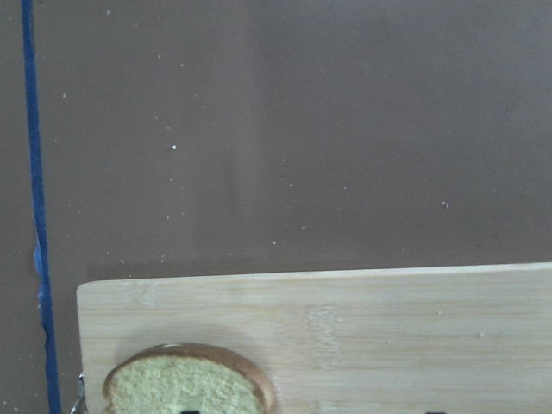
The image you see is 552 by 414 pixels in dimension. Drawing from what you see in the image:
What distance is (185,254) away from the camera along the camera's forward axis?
270 millimetres

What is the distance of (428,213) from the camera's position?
23.9 centimetres

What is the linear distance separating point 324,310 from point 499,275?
99mm

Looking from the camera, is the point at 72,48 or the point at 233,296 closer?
the point at 233,296

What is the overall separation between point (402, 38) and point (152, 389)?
260mm

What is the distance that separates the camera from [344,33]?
0.806 feet

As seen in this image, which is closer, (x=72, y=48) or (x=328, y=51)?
(x=328, y=51)

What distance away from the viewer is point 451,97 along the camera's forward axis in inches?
9.25

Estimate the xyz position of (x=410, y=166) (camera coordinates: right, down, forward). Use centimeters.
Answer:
(8.0, -2.4, 24.0)

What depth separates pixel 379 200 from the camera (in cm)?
24.4

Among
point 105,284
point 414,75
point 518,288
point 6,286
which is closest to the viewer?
point 518,288

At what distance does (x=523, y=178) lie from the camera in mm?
228

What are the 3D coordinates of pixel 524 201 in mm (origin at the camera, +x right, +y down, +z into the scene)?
(142, -2, 228)

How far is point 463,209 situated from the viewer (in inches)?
9.26

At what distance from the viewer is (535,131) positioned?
0.227 metres

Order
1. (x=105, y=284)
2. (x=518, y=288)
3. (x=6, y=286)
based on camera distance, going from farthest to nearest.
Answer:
1. (x=6, y=286)
2. (x=105, y=284)
3. (x=518, y=288)

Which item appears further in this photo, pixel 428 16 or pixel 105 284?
pixel 105 284

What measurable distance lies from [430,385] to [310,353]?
0.070 m

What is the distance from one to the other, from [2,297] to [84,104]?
15.9 cm

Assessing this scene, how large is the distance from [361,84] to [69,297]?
250 millimetres

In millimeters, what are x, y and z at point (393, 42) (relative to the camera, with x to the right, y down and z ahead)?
(70, -98, 240)

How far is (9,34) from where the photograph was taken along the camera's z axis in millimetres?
292

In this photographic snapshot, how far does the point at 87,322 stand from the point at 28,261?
71 millimetres
